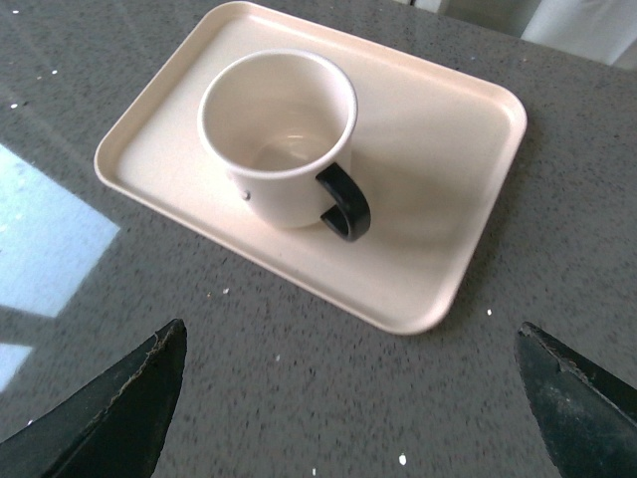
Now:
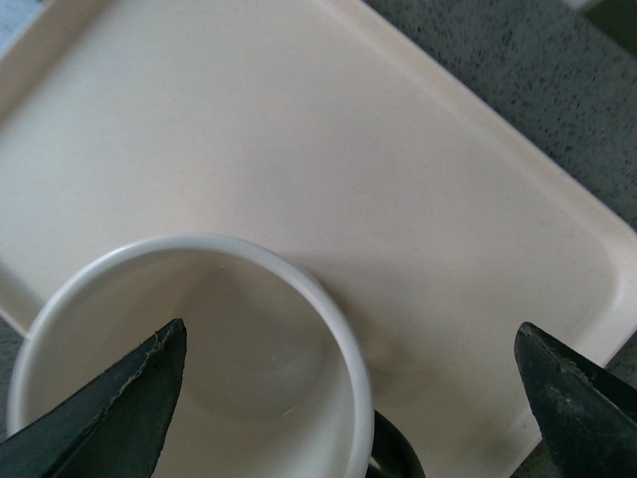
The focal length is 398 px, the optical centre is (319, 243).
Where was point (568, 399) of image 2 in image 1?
on the gripper
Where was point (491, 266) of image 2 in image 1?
[435, 128]
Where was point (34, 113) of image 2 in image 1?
[163, 115]
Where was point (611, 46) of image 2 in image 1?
[460, 22]
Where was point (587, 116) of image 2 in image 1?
[461, 51]
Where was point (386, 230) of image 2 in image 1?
[371, 124]
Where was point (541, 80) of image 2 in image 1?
[431, 42]
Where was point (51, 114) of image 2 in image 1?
[173, 114]
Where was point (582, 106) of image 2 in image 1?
[456, 48]
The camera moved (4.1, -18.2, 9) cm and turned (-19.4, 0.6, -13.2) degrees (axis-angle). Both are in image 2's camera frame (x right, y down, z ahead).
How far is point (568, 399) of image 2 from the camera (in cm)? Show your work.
Same point in image 1: it moves with the camera, so can't triangulate
Estimated depth ~ 8.1 cm
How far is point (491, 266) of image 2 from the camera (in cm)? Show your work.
Same point in image 1: (435, 128)
Lens distortion: small
With the camera's turn undone = (435, 128) rotated by (19.4, -0.6, 13.2) degrees = (493, -2)
Shift in y = -2 - 266 = -268 px
Pixels from centre = -2 - 243 = -245 px
Depth = (focal length * move down - pixels from centre * move ahead) / shift = (398 * (-18.2) - (-245) * 9) / (-268) = (-7243.6 - (-2205)) / (-268) = -5038.6 / (-268) = 18.8 cm
